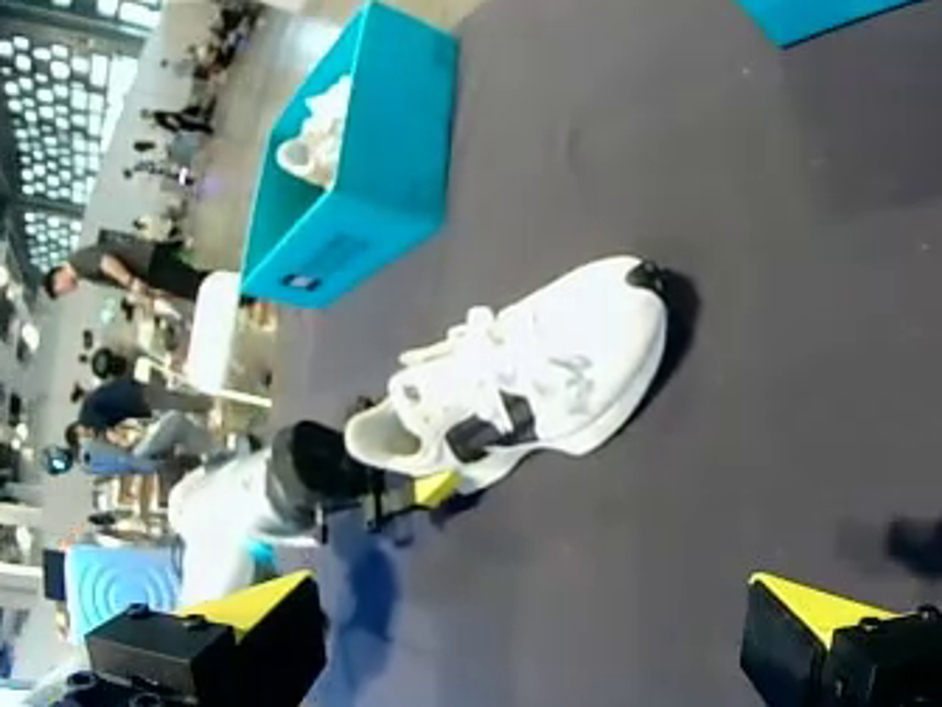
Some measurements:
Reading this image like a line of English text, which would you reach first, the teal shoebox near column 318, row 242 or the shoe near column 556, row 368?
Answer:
The teal shoebox
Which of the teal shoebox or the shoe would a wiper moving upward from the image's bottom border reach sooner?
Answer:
The shoe
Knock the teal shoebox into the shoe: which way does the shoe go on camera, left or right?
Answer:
Right
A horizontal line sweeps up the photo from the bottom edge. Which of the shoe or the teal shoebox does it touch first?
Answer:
The shoe
